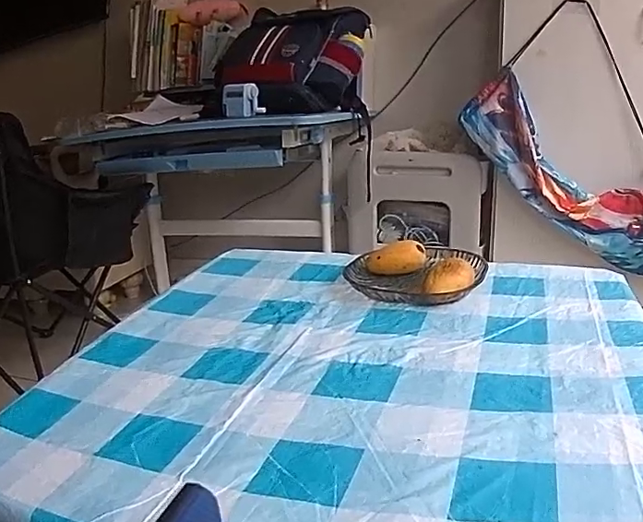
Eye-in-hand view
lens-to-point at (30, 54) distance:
2.008 metres
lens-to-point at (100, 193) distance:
1.209 metres
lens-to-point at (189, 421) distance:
0.354 metres
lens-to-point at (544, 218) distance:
1.342 metres
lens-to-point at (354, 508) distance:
0.261 metres
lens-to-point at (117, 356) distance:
0.455 metres
